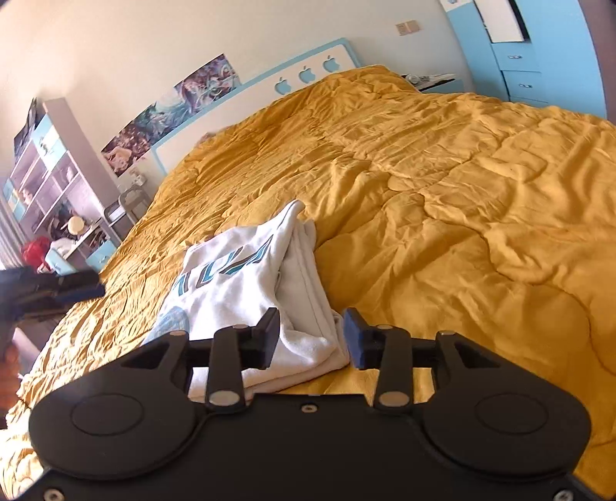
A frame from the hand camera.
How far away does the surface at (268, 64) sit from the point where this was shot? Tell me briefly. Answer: Estimated at 1.57 m.
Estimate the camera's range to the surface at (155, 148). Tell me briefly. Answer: Looks like 1.76 m.
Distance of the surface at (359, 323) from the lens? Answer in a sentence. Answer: It's about 0.10 m away.
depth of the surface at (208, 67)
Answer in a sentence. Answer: I'd say 1.54 m.
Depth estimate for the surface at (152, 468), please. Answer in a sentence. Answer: Its depth is about 0.03 m.
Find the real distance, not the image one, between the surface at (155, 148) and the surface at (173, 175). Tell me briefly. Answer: Roughly 0.48 m in a straight line.
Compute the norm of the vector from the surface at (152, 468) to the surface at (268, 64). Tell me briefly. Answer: roughly 1.98 m
